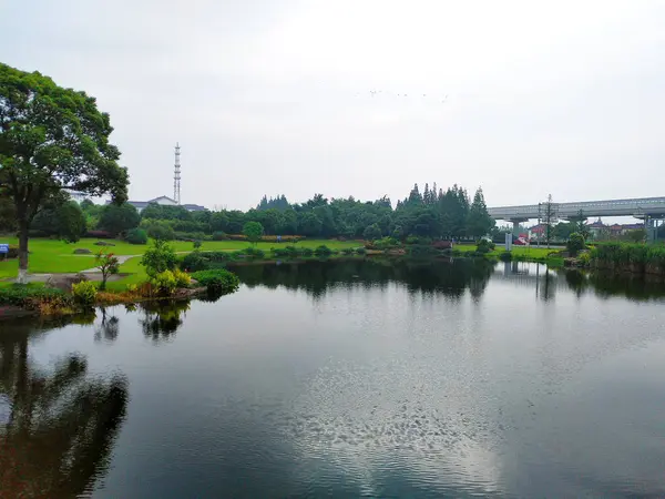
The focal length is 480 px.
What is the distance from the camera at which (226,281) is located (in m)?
38.7

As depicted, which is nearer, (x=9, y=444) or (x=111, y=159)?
(x=9, y=444)

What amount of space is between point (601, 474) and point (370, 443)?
550 cm

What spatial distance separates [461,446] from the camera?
12523mm

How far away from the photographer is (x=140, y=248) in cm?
5997

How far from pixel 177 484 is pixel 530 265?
231 feet

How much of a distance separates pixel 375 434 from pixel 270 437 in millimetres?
2835

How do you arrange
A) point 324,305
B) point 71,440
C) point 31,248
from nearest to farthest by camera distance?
point 71,440
point 324,305
point 31,248

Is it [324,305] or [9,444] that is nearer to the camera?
[9,444]

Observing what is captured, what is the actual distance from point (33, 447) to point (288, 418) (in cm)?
647

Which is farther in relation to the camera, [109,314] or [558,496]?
[109,314]

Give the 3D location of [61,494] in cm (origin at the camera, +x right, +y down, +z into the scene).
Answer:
(-568, 512, 997)

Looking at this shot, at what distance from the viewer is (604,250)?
62.2 metres

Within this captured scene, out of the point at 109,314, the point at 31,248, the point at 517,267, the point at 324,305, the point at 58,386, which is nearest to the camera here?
the point at 58,386

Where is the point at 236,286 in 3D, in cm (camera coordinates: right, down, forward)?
(-805, 312, 3991)

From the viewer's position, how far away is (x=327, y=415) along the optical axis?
14.1 meters

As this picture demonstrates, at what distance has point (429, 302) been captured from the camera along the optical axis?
114 ft

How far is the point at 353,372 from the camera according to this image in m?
18.2

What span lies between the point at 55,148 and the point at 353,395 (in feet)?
74.2

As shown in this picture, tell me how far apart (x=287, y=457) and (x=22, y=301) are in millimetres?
21539

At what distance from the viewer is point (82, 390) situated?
1562 centimetres

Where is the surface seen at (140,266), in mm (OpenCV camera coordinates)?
(-16769, 1498, 41469)

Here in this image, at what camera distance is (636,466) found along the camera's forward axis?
11.6 m
